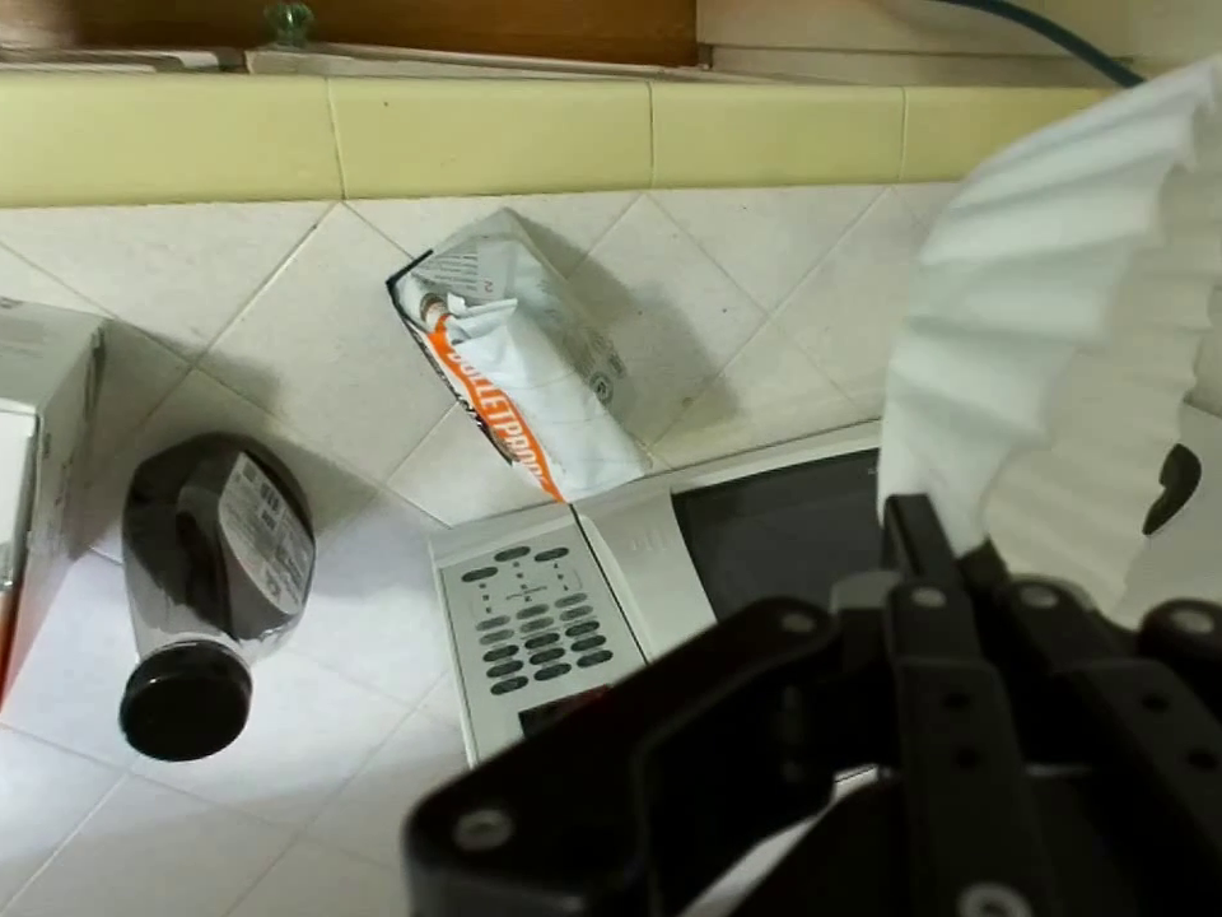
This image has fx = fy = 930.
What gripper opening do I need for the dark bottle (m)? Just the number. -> 0.078
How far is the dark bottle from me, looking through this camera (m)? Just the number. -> 0.394
